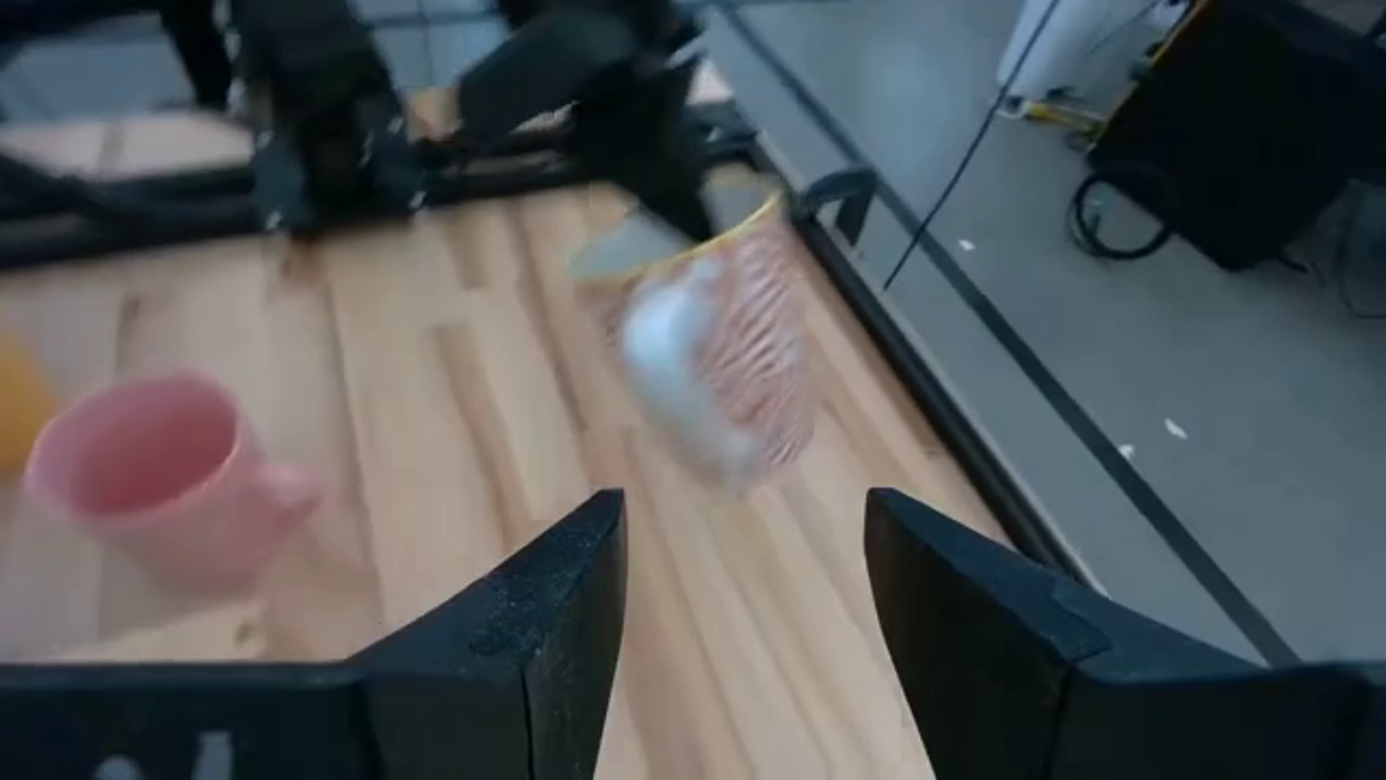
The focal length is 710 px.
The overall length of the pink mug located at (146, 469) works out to 4.7 inches.
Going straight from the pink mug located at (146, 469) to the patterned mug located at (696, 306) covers 12.9 inches.
